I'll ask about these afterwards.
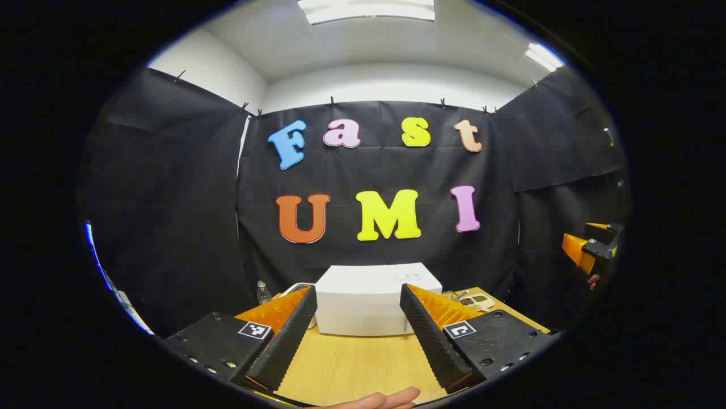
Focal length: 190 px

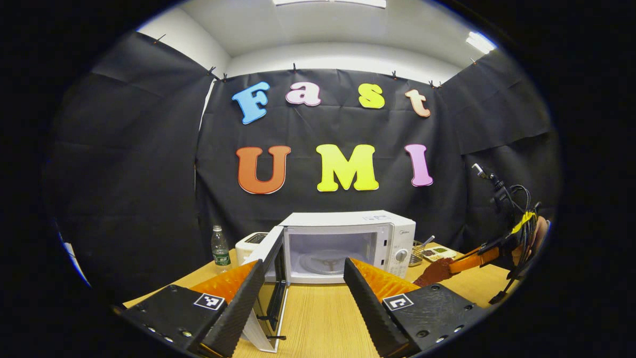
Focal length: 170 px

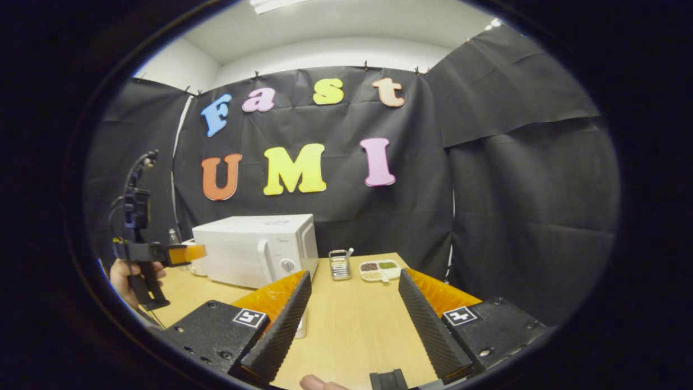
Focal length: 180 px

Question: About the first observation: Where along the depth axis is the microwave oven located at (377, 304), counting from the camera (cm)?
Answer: 45.2

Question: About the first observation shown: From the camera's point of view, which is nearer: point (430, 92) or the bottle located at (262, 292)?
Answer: bottle located at (262, 292)

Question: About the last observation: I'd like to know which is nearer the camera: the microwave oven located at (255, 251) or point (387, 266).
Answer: microwave oven located at (255, 251)

